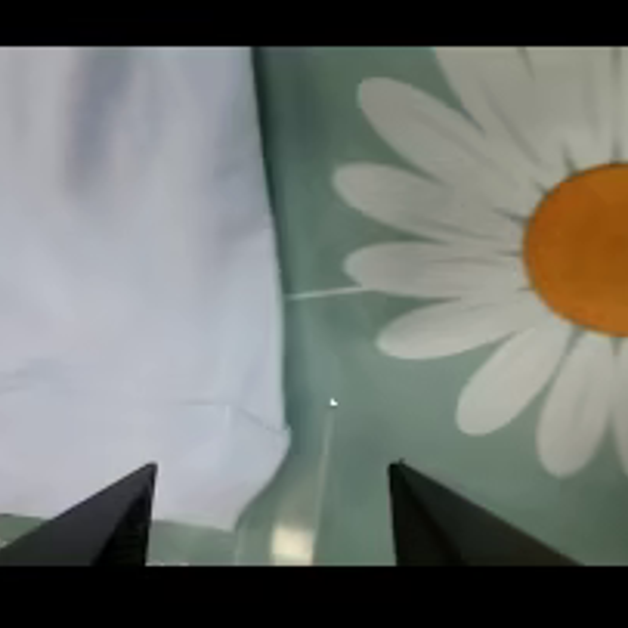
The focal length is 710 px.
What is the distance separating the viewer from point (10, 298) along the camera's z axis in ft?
0.766

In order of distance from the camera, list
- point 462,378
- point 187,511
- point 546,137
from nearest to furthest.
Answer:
point 546,137 → point 462,378 → point 187,511

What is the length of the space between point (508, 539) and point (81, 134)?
0.472ft

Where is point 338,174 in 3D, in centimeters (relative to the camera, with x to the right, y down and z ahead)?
(0.6, -3.2, 16.4)

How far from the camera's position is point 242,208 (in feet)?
0.587

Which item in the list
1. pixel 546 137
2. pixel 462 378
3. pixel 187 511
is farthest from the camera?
pixel 187 511

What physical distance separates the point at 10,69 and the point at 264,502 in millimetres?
154

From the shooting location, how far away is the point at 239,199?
178 millimetres

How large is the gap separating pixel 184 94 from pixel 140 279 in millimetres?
59

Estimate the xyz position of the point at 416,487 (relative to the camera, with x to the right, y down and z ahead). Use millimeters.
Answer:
(25, 43, 176)

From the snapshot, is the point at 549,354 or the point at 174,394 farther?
the point at 174,394

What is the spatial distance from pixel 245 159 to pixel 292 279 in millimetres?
33

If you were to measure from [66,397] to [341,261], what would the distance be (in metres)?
0.129

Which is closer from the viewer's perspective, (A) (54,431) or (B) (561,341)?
(B) (561,341)

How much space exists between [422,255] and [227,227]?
0.051 metres

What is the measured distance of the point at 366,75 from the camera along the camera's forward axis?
15.1cm

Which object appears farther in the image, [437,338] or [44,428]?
[44,428]

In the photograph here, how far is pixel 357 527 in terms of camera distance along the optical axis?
0.749 ft

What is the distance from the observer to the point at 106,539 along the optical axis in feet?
0.473

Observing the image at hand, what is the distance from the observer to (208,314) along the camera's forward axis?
203 millimetres

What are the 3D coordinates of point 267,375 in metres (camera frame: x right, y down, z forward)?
(-0.014, 0.018, 0.207)

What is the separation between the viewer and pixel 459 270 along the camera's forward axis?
16.6 cm

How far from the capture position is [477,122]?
147 mm
